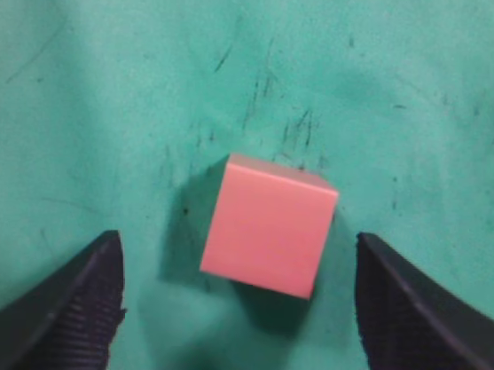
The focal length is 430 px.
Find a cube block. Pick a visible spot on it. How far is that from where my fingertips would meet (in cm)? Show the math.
Where the fingertips would meet: pixel (236, 232), depth: about 12.1 cm
Cube block: pixel (269, 225), depth: about 11.9 cm
Forward = object depth - fingertip depth = 11.9 - 12.1 = -0.2 cm
Right of the fingertips: about 0.9 cm
Down from the fingertips: about -0.2 cm
Straight-line distance = sqrt(forward^2 + right^2 + down^2) = sqrt((-0.2)^2 + 0.9^2 + (-0.2)^2) = 0.9 cm
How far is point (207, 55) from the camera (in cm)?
14.7
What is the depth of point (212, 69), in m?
0.15
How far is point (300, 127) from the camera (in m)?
0.15
